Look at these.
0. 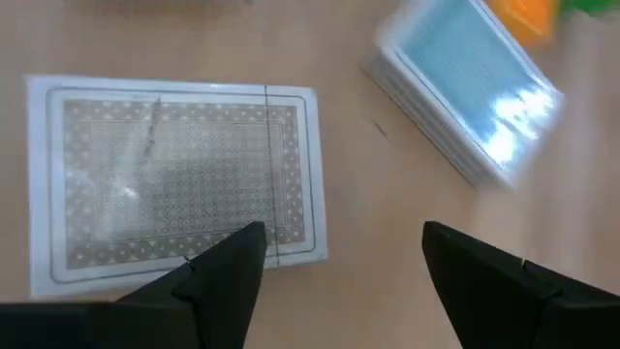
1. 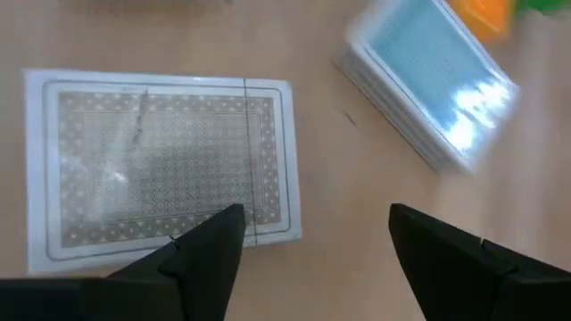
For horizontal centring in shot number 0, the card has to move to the right.
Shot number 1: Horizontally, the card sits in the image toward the left.
